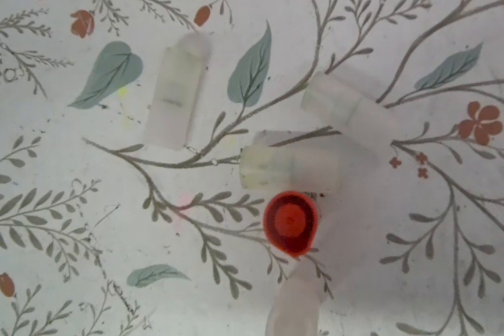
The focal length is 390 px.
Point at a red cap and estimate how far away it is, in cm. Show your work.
Position in the image: (292, 210)
Opposite edges: (263, 215), (315, 230)
Size in pixels = √((315 − 263)² + (230 − 215)²) = 54 px
Physical size ≈ 1.6 cm
Depth = focal length × physical size ÷ size in pixels = 390 × 1.6 ÷ 54 = 11.6 cm
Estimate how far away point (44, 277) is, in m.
0.158
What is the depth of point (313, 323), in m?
0.147
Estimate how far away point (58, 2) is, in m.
0.170
